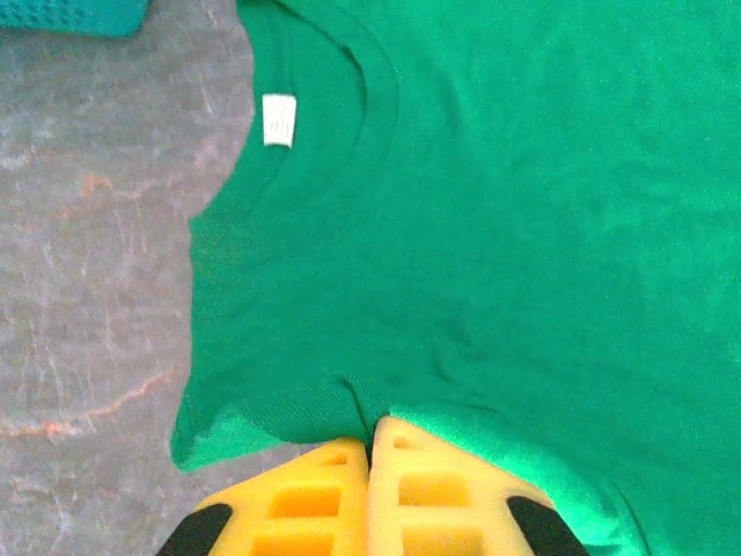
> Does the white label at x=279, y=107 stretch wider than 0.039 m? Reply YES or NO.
NO
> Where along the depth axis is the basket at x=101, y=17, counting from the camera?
27.9 cm
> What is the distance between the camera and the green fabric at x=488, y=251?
26.2 cm
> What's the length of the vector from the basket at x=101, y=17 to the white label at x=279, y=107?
12.2 cm
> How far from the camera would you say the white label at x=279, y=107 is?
28.5 cm
